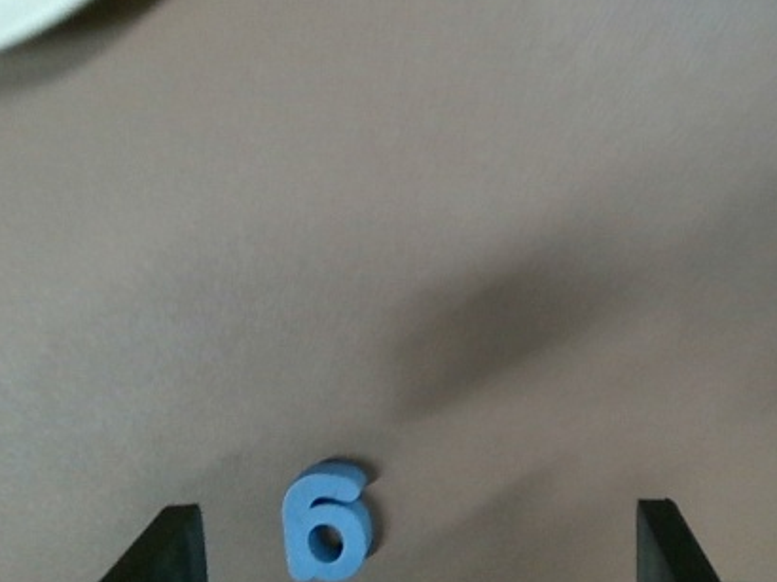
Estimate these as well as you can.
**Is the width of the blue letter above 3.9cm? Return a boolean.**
False

